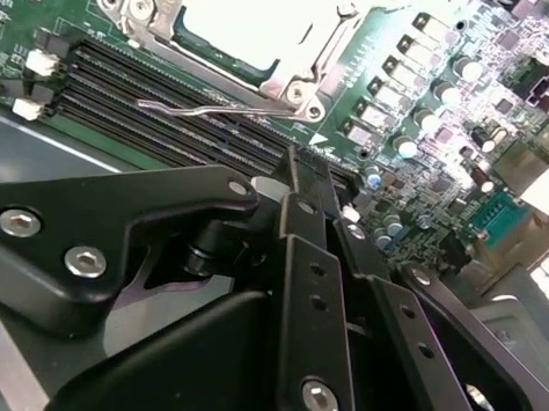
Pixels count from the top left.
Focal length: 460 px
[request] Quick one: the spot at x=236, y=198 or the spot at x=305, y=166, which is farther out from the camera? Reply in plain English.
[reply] The spot at x=305, y=166 sits farther back.
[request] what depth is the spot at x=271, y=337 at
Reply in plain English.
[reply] 3.1 inches or so.
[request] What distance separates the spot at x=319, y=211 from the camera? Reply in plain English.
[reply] Approximately 5.0 inches.
